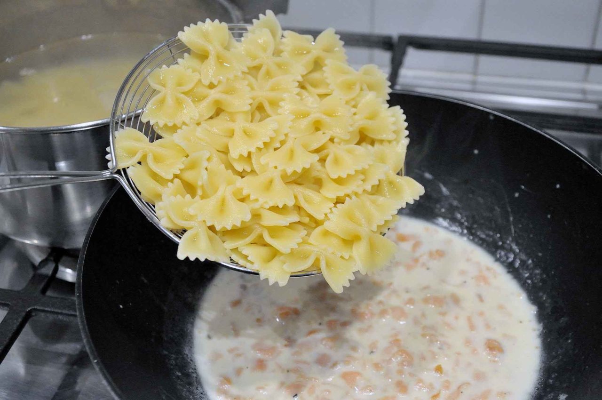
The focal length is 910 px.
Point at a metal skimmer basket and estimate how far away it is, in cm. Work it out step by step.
Location: (129, 117)
Edges: (117, 180), (174, 39)
Span in the image = √((174 - 117)² + (180 - 39)²) = 152 px
Physical span ≈ 9.8 cm
Distance from the camera = focal length × physical span / span in the image = 910 × 9.8 / 152 = 58.7 cm
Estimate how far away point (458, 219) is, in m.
0.69
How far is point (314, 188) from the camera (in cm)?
56.9
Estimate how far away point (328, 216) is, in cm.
54.0
